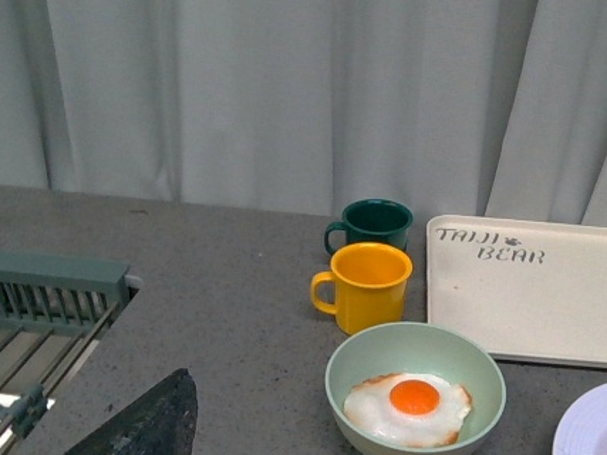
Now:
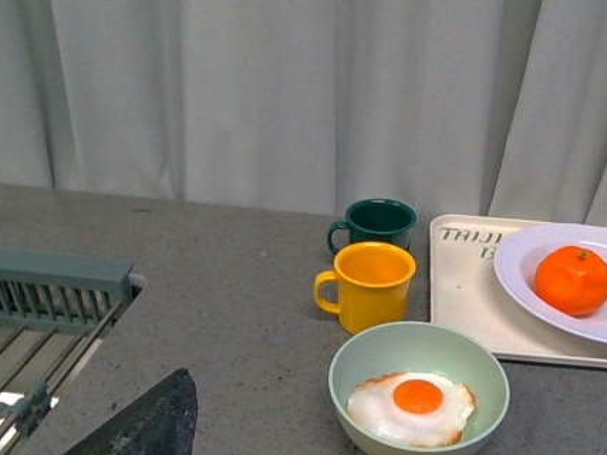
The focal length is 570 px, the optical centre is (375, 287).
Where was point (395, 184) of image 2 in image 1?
[392, 184]
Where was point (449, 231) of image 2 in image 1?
[446, 231]
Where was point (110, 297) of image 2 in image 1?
[106, 299]
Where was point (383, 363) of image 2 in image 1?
[379, 363]
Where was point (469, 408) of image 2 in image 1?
[466, 409]
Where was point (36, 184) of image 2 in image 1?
[32, 185]
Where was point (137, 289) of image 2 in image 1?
[133, 290]
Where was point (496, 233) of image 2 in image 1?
[493, 234]
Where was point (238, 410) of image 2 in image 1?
[234, 411]
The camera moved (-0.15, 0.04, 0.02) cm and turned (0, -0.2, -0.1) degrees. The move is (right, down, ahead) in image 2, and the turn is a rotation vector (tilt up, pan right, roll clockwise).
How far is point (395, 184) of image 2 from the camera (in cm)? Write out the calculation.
In image 1: (392, 184)
Lens distortion: small
Without the rotation = (392, 184) rotated by (0, 0.2, 0.1) degrees = (394, 184)
Shift in x = 394 - 395 = -1 px, too small to triangulate
Depth ≈ 73.8 cm
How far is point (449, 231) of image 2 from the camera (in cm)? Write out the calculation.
In image 1: (446, 231)
Lens distortion: small
Without the rotation = (446, 231) rotated by (0, 0.2, 0.1) degrees = (448, 231)
Shift in x = 448 - 449 = -1 px, too small to triangulate
Depth ≈ 73.8 cm
